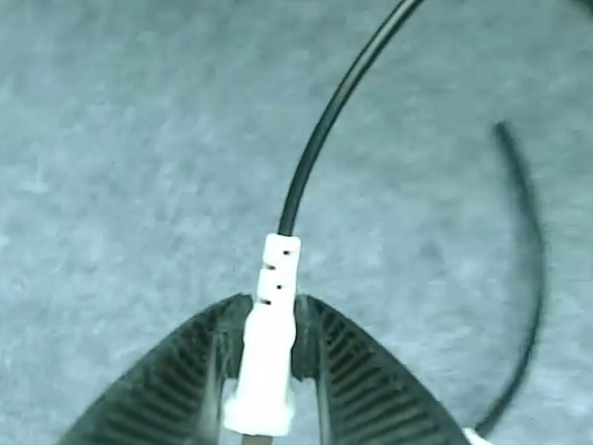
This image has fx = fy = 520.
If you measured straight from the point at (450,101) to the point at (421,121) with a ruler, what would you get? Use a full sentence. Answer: Going straight from the point at (450,101) to the point at (421,121) covers 14 mm.
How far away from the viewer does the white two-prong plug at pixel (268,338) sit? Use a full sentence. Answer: The estimated depth of the white two-prong plug at pixel (268,338) from the camera is 114 mm.
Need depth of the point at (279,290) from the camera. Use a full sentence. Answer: From where the picture was taken, the point at (279,290) is about 121 mm away.
